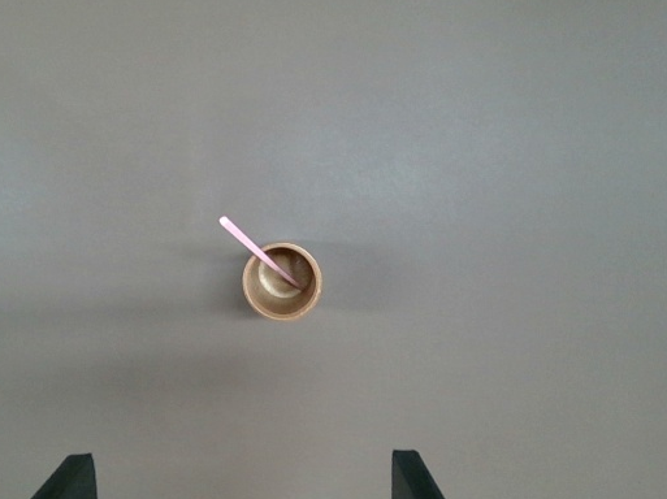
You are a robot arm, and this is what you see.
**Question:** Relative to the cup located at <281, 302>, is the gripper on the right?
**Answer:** No

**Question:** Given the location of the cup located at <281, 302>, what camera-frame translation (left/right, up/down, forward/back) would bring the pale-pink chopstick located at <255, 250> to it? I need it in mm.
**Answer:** Right by 27 mm; down by 57 mm; forward by 74 mm

